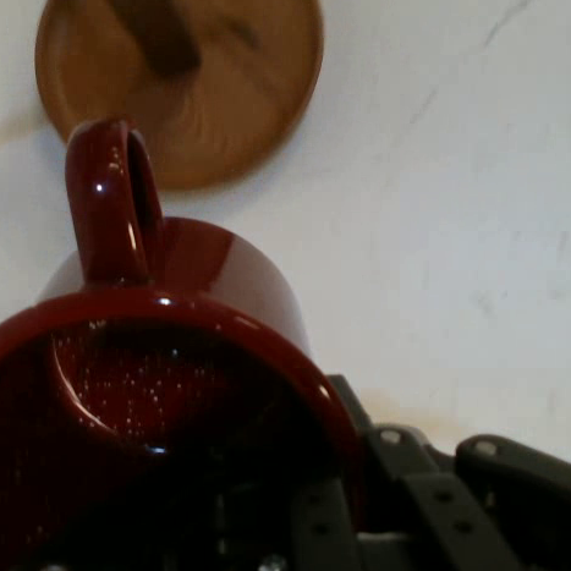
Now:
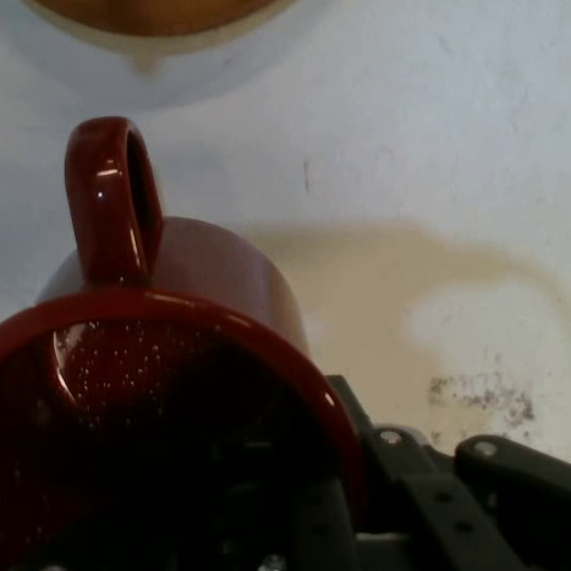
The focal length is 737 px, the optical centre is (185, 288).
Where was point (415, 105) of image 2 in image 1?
[311, 258]
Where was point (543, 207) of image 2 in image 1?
[386, 337]
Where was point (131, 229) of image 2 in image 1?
moved
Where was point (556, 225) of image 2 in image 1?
[394, 350]
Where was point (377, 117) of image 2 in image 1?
[286, 262]
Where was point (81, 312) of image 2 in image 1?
moved
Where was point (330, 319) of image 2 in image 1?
hidden
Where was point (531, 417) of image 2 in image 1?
hidden
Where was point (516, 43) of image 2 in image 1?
[378, 229]
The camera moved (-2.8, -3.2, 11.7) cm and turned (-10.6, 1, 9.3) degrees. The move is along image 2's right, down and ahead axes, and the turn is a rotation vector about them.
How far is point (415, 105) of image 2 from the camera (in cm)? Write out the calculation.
Same point in image 1: (311, 258)
Lens distortion: small
Without the rotation = (311, 258) rotated by (10.6, -1, -9.3) degrees = (283, 100)
Parallax in x = 283 - 415 = -132 px
Pixels from centre = 283 - 185 = 98 px
Depth = (focal length * move right - pixels from centre * move ahead) / parallax = (737 * (-2.8) - 98 * 11.7) / (-132) = (-2063.6 - 1146.6) / (-132) = -3210.2 / (-132) = 24.3 cm
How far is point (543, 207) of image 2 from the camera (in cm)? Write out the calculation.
Same point in image 1: (386, 337)
Lens distortion: small
Without the rotation = (386, 337) rotated by (10.6, -1, -9.3) degrees = (368, 168)
Parallax in x = 368 - 543 = -175 px
Pixels from centre = 368 - 185 = 183 px
Depth = (focal length * move right - pixels from centre * move ahead) / parallax = (737 * (-2.8) - 183 * 11.7) / (-175) = (-2063.6 - 2141.1) / (-175) = -4204.7 / (-175) = 24.0 cm
